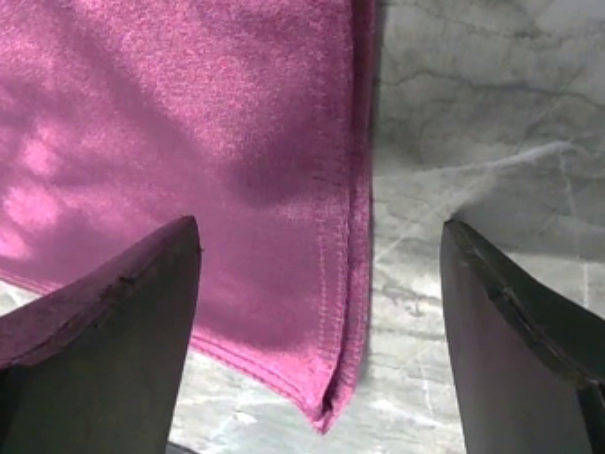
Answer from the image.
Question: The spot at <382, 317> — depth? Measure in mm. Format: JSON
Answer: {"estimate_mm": 191}

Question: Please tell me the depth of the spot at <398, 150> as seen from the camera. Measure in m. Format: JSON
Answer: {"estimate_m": 0.137}

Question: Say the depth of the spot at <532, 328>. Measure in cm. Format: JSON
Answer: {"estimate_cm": 8.9}

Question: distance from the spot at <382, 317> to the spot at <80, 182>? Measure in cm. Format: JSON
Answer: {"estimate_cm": 8.7}

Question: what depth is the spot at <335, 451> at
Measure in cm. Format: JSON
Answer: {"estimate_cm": 28.8}

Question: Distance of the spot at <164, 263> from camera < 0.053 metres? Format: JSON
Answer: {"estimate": false}

